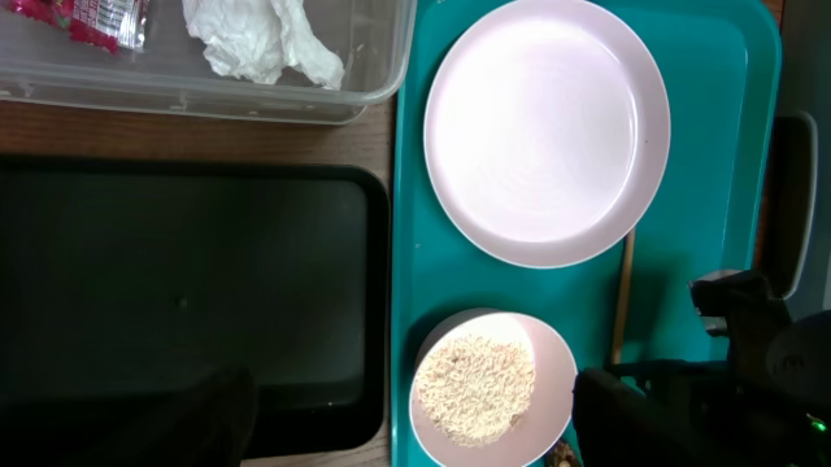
How far should the hand move laterally to line up with the teal tray @ 710,38? I need it in inches. Roughly is fine.
Right 9 inches.

Starting from the current fingertip position, how should the arm move in the gripper frame to reach the white plate @ 547,117? I need it in inches. Roughly is fine.
Right 4 inches, up 1 inch, forward 10 inches.

Find the gripper-frame vertical offset from the pointing axis to the teal tray @ 710,38. I need it in inches. Roughly is fine.
Up 3 inches.

How far does the arm still need to advance before the fingertips are even with the teal tray @ 710,38? I need it in inches. Roughly is fine.
12 inches.

